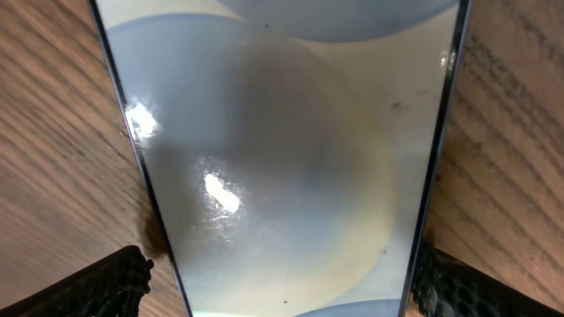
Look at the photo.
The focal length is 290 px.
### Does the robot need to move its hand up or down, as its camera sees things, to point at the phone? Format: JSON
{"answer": "up"}

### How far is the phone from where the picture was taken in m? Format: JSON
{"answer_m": 0.064}

